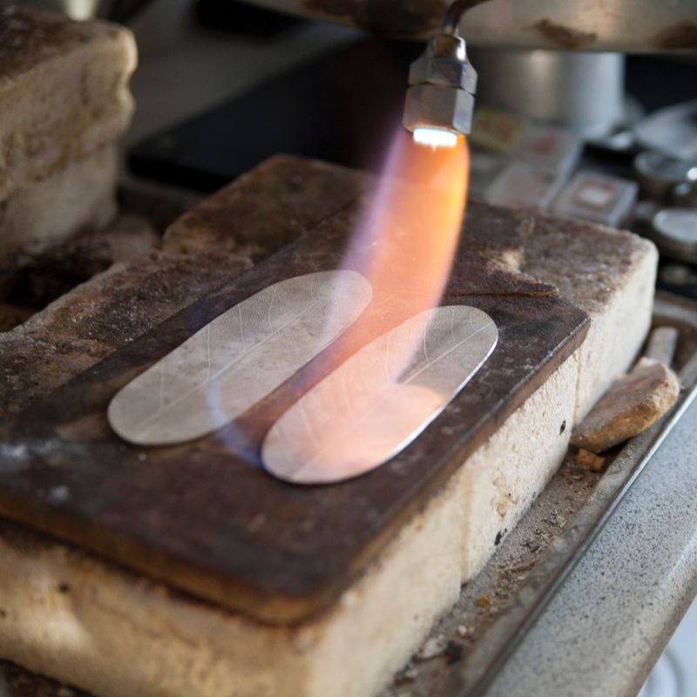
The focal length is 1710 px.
Input: How far is the oval silver blank at 239,359 from me, looking through this camera? Roughly is fine. Say it as you would aloud.
Output: forty-two centimetres
Input: The hex nut on torch at 438,108 is how far from the camera? Roughly is fine. Say it as you would aloud.
Output: forty-five centimetres
Input: How far off is the point at 514,455 from the oval silver blank at 239,359? Roughly is fine. Say it as you would aloud.
Output: seven centimetres
Input: please estimate depth for the point at 604,318
Roughly is fine. Say it as you would aloud.
Output: forty-six centimetres
Input: Looking at this photo, what's the depth of the point at 234,455? Roughly is fine. Say it as you would aloud.
Output: thirty-nine centimetres
Input: Distance, the hex nut on torch at 438,108 to the point at 234,455? Roughly is fine. Say it as you would aloud.
Output: twelve centimetres
